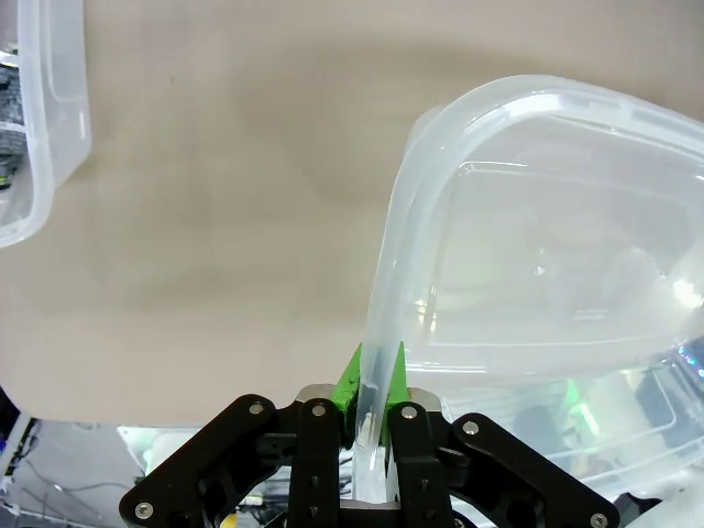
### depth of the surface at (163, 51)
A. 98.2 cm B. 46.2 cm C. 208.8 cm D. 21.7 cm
D

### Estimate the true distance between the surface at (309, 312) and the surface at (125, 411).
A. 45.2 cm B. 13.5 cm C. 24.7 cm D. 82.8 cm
C

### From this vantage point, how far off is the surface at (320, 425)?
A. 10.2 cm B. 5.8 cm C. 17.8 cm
A

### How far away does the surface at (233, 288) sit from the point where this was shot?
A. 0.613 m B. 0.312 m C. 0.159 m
B

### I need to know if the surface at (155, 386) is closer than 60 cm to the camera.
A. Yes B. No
A

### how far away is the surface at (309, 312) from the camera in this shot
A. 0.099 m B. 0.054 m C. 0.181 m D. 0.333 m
D

